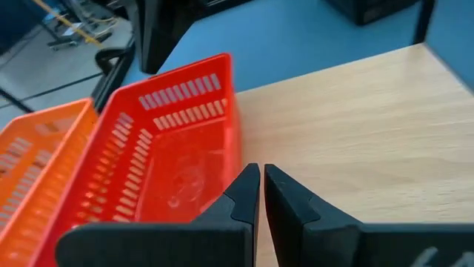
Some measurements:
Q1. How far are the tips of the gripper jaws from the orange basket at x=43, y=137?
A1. ~26.8 cm

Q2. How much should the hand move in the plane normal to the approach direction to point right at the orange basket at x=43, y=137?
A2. 22.3 cm left / 3.4 cm down

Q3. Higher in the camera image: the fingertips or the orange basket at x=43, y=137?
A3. the orange basket at x=43, y=137

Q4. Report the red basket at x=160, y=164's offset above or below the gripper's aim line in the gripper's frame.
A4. 4.7 cm down

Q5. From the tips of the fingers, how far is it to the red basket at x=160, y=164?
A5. ~14.3 cm

